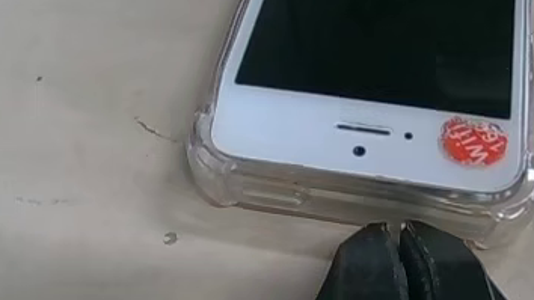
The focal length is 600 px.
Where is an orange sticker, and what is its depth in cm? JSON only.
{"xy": [471, 142], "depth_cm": 10.0}
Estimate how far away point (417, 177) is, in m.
0.095
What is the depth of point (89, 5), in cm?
13.1
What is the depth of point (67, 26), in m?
0.127
